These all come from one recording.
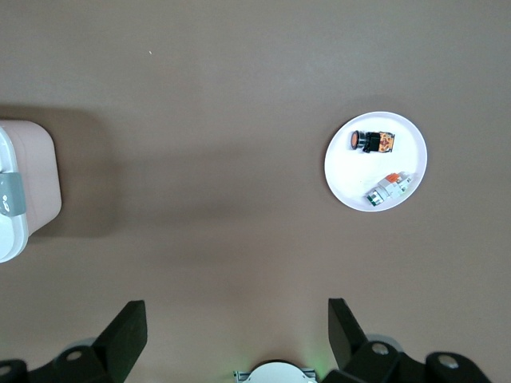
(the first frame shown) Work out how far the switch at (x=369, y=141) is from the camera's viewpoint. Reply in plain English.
Around 54.6 cm.
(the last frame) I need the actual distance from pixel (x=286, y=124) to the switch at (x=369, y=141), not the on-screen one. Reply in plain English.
~15.1 cm
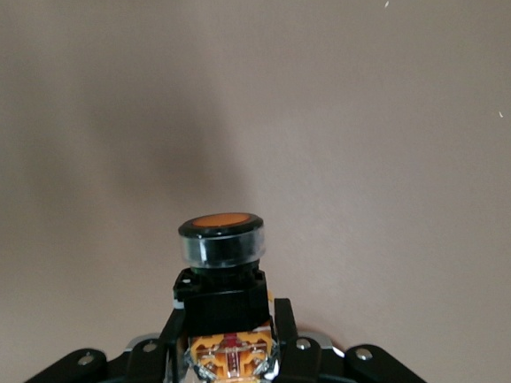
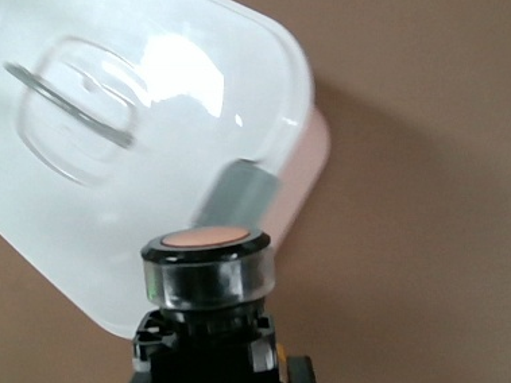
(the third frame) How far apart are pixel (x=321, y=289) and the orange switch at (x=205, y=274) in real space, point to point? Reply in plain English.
Best guess: 33.9 cm.
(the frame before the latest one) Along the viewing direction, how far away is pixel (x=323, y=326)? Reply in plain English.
Estimated at 36.7 cm.
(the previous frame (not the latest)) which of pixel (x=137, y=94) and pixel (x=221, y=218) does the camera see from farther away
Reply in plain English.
Pixel (x=137, y=94) is farther.
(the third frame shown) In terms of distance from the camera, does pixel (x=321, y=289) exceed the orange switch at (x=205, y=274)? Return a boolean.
True
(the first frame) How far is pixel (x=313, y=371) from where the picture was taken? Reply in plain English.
Around 71.1 cm.
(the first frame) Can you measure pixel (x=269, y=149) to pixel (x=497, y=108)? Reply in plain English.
The distance is about 41.3 cm.
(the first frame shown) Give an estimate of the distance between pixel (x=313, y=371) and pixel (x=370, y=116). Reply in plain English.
57.9 cm
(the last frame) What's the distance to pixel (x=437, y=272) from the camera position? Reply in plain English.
Looks like 41.1 cm.
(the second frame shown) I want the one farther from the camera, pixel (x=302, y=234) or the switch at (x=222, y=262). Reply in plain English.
It's pixel (x=302, y=234).
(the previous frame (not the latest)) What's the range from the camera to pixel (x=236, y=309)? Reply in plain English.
12.5 cm.
